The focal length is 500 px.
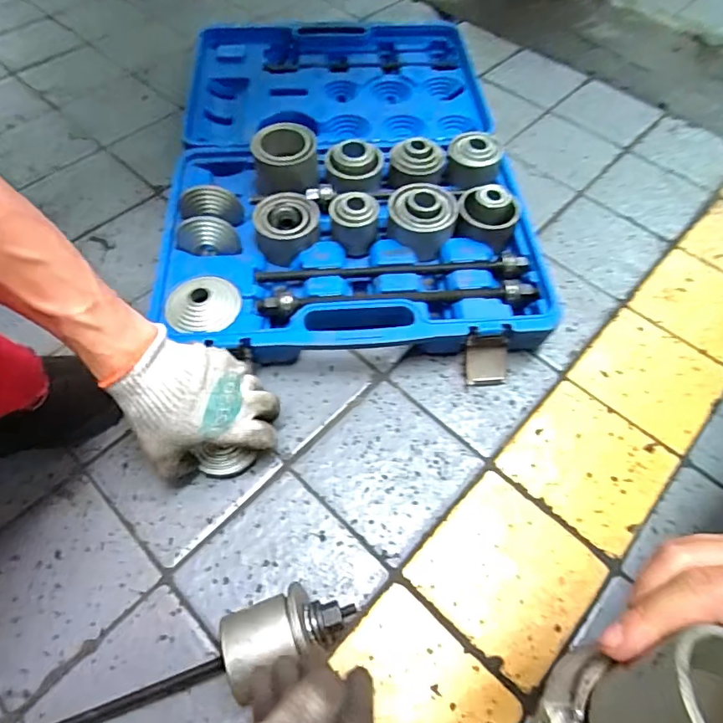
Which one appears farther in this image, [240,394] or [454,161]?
[454,161]

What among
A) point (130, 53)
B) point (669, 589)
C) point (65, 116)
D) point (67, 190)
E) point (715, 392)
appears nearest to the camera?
point (669, 589)

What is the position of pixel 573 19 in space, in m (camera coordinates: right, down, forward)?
(0.437, -0.703, 1.020)

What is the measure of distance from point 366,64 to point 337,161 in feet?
1.096

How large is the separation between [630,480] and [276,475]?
37.7 cm

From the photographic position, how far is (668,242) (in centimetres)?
71.4

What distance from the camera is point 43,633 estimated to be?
1.464ft

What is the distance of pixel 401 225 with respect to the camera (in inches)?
24.70

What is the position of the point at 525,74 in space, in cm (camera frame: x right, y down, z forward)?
(31.0, -54.1, 93.4)

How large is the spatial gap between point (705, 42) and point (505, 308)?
872 millimetres

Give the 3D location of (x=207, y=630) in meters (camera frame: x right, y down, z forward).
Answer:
(-0.139, 0.243, 0.448)

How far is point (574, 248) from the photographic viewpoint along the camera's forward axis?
71.0cm

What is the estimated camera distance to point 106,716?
414 millimetres

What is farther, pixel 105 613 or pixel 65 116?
pixel 65 116

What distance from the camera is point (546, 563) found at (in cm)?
48.5

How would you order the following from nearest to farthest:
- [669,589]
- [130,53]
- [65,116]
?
[669,589] → [65,116] → [130,53]

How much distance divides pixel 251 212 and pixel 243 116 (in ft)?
0.831

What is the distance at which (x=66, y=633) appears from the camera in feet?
1.467

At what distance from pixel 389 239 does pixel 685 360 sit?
39.6 centimetres

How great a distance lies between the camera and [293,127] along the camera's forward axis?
67.8 centimetres

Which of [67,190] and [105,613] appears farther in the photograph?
[67,190]

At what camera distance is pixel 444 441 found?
21.67 inches

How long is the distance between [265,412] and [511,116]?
0.696m
